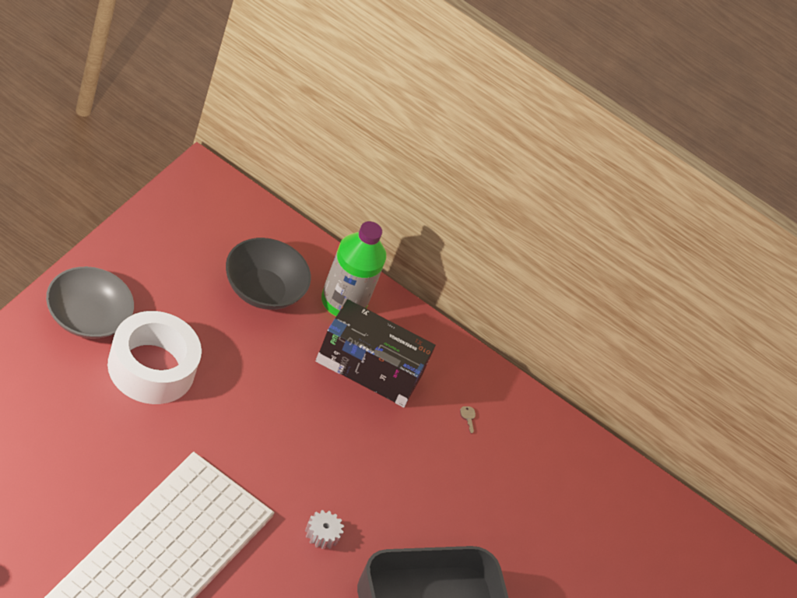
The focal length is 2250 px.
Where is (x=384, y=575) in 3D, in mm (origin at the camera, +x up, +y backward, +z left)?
(-346, -2820, 17)

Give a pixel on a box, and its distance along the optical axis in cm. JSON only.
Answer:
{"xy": [375, 353], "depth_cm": 294.7}

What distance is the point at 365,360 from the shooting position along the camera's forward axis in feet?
9.712

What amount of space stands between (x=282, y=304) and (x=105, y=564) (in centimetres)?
46.9

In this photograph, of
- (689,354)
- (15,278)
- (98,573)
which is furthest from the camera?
(15,278)

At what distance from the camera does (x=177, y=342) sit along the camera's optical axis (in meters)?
2.928

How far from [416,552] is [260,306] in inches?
16.39

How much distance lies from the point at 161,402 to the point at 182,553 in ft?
0.761

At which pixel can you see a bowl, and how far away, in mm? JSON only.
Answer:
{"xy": [267, 273], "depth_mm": 3070}

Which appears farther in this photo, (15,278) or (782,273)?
(15,278)

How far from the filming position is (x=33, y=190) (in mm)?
3979

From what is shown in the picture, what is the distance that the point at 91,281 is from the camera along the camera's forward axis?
9.747 ft

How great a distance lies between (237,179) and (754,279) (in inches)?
30.99

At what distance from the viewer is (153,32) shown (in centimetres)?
429.4

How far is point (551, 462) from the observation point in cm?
300.1

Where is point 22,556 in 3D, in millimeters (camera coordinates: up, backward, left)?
(-309, -2707, 452)

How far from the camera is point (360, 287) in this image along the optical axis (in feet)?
9.877

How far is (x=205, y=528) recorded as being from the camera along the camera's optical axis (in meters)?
2.779

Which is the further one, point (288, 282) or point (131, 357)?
point (288, 282)
